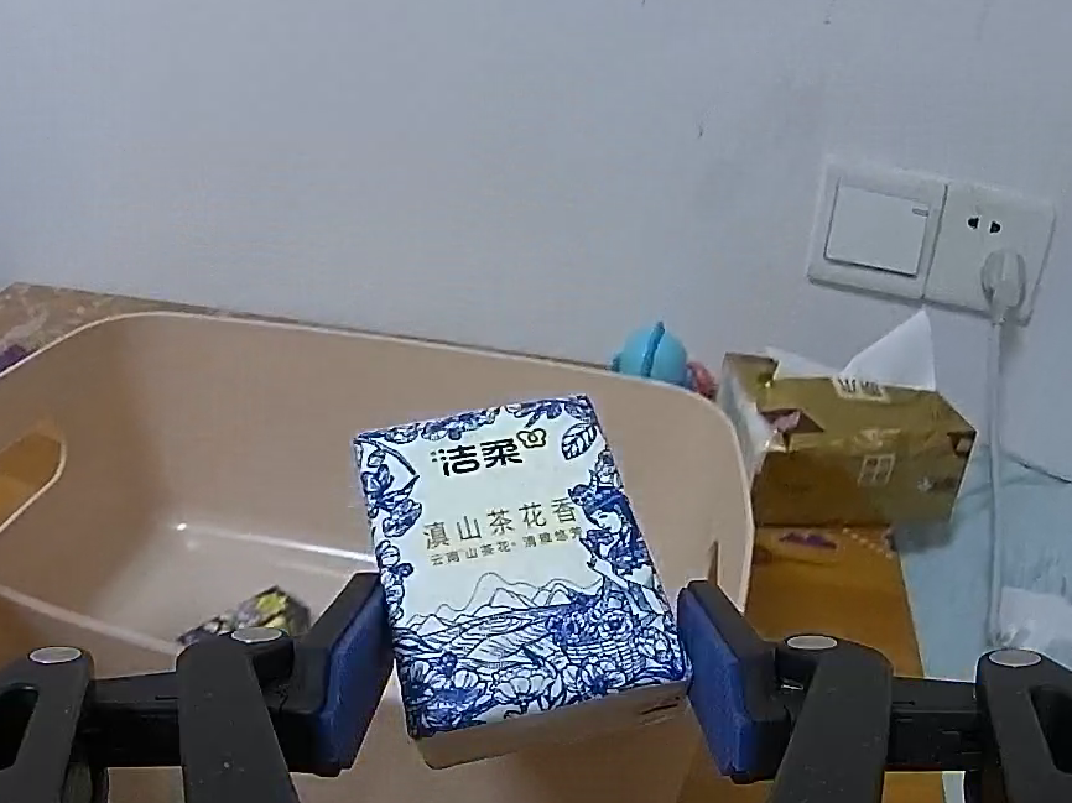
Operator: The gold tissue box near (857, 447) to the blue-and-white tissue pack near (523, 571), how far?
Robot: About 15.3 inches
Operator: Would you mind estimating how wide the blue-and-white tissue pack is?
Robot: About 1.6 inches
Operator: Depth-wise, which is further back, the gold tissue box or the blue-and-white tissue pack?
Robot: The gold tissue box
